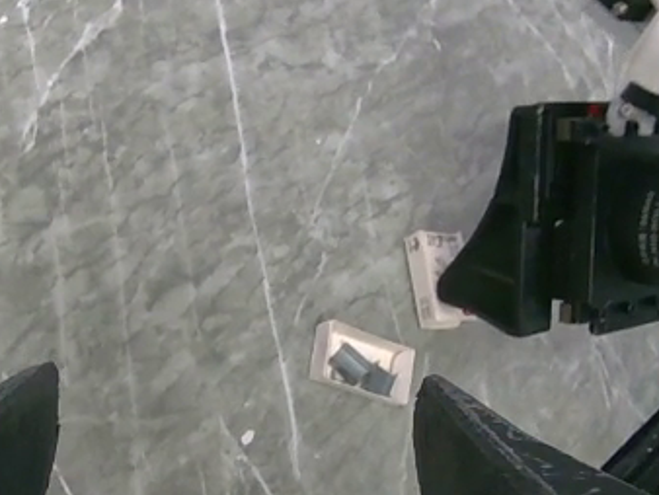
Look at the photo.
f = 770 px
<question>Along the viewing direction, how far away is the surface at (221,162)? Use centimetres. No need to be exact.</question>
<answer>40 cm</answer>
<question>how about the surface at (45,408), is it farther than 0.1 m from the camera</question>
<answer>yep</answer>
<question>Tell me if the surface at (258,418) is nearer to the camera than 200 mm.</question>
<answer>nope</answer>
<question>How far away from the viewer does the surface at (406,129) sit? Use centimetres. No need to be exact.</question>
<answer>47 cm</answer>
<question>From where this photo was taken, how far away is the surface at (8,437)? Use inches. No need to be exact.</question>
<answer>5 in</answer>
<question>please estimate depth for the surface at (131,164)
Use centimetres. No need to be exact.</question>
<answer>37 cm</answer>
